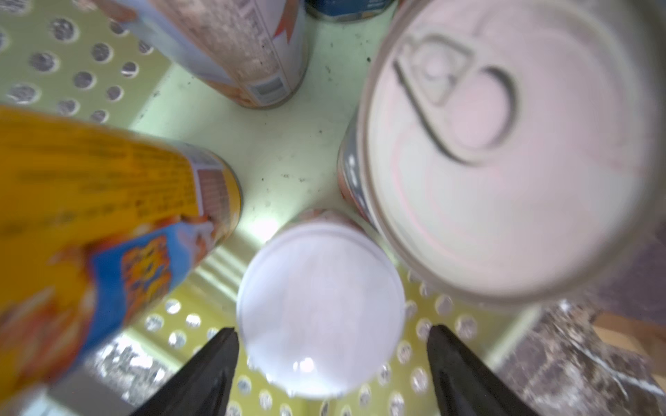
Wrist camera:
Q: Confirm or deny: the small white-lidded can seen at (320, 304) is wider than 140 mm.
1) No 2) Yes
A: 1
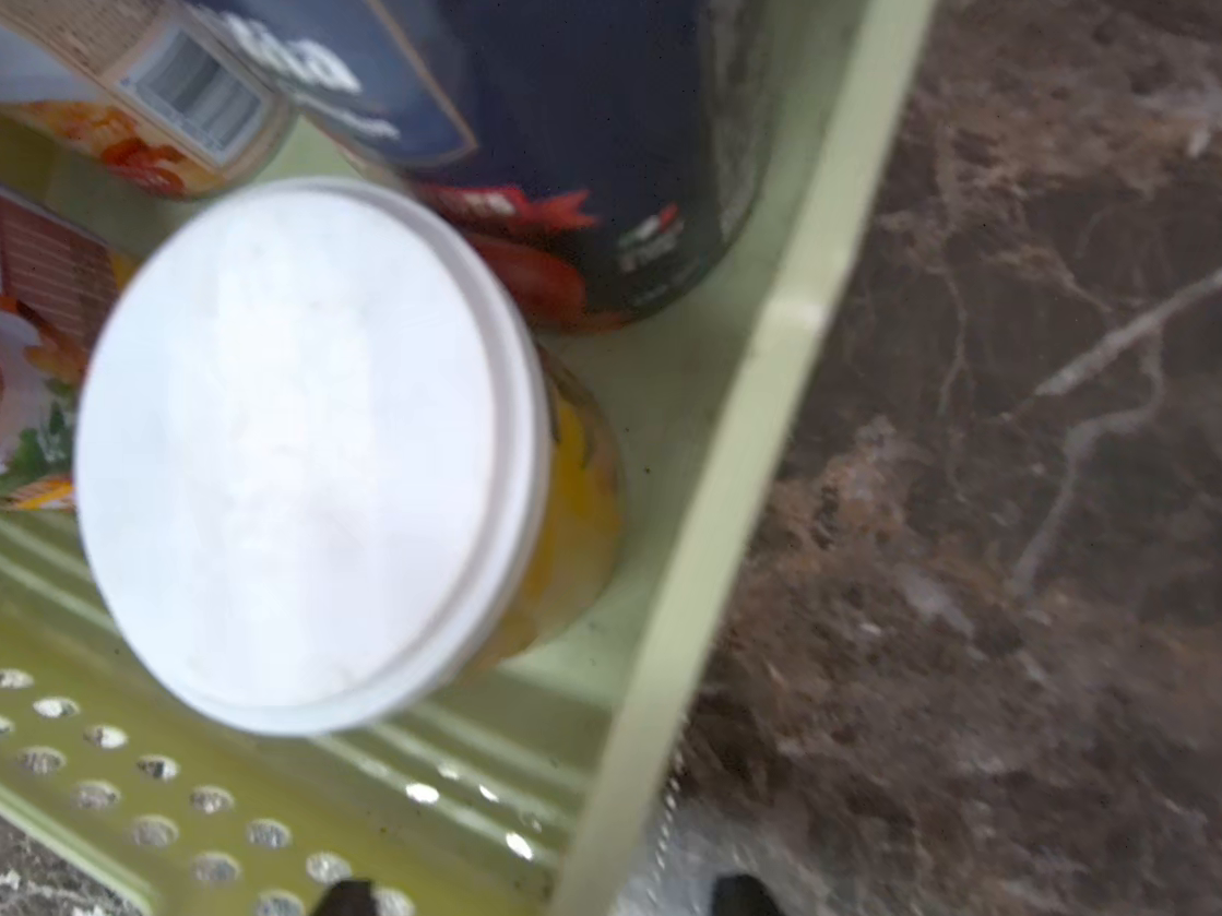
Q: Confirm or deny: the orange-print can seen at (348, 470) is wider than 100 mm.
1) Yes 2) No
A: 2
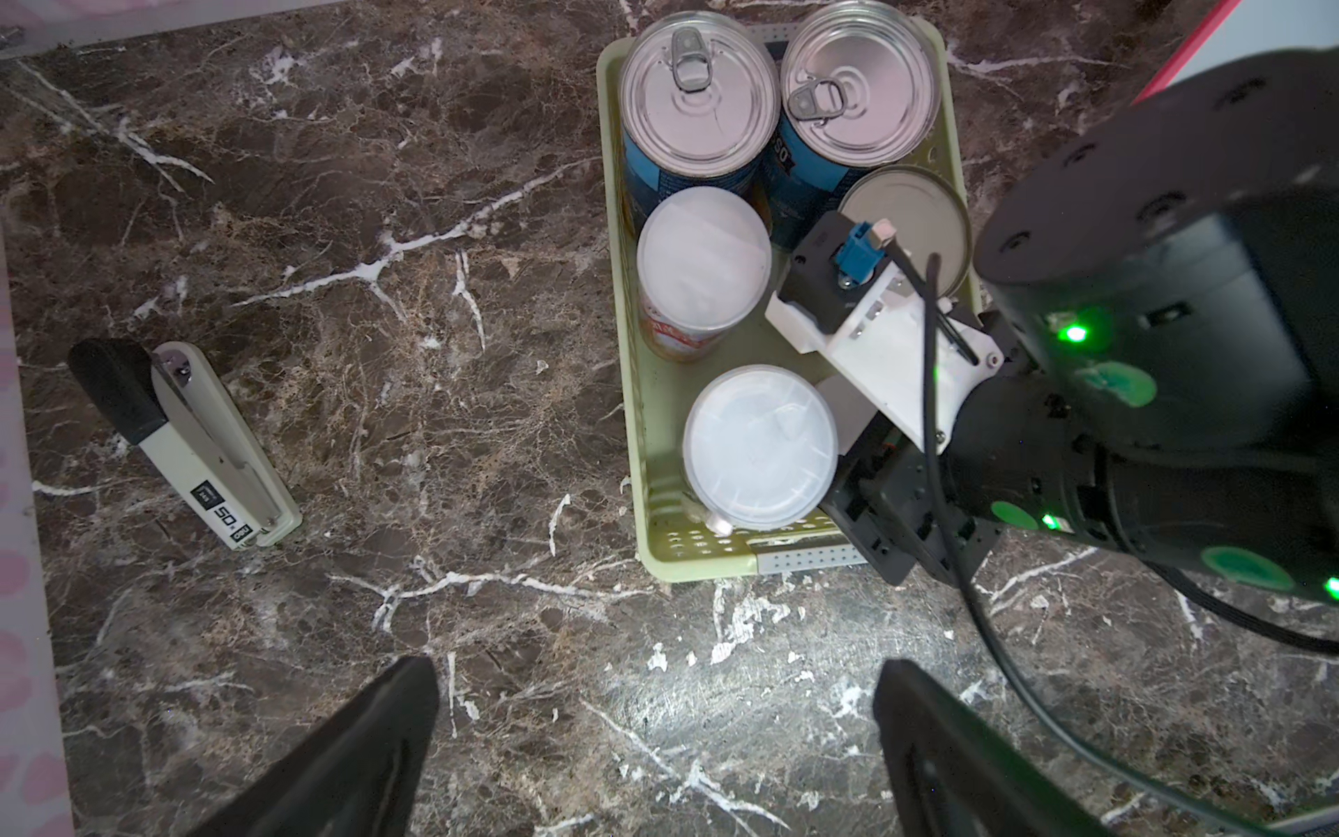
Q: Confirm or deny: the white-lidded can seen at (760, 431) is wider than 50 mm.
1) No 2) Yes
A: 2
